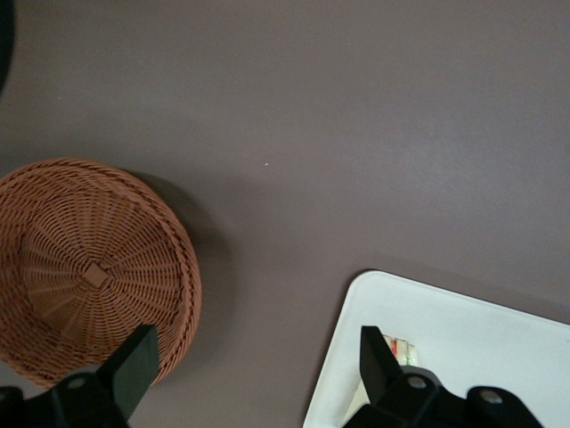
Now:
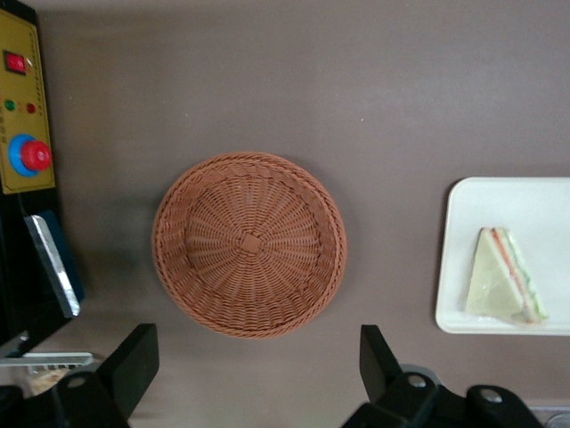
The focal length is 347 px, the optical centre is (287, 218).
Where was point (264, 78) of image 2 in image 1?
[161, 81]
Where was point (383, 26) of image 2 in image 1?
[317, 59]
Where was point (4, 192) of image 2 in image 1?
out of view
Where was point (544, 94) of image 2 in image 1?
[489, 197]
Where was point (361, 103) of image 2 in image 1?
[269, 144]
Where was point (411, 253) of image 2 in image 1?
[291, 341]
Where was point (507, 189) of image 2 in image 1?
[422, 297]
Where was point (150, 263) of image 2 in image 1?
out of view
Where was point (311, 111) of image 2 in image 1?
[208, 137]
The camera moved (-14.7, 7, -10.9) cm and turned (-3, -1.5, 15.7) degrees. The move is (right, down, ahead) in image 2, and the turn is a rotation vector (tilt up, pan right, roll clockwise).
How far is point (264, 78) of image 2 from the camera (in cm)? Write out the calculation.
In image 1: (161, 81)
Lens distortion: small
With the camera's turn undone = (161, 81) rotated by (3, 1.5, -15.7) degrees = (134, 100)
Disparity in x = 134 - 264 = -130 px
Pixels from centre = 134 - 287 = -153 px
Depth = (focal length * move right - pixels from centre * move ahead) / disparity = (347 * (-14.7) - (-153) * (-10.9)) / (-130) = (-5100.9 - 1667.7) / (-130) = -6768.6 / (-130) = 52.1 cm
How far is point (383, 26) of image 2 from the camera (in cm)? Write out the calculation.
In image 1: (317, 59)
Lens distortion: small
With the camera's turn undone = (317, 59) rotated by (3, 1.5, -15.7) degrees = (279, 33)
Disparity in x = 279 - 383 = -104 px
Pixels from centre = 279 - 287 = -8 px
Depth = (focal length * move right - pixels from centre * move ahead) / disparity = (347 * (-14.7) - (-8) * (-10.9)) / (-104) = (-5100.9 - 87.2) / (-104) = -5188.1 / (-104) = 49.9 cm
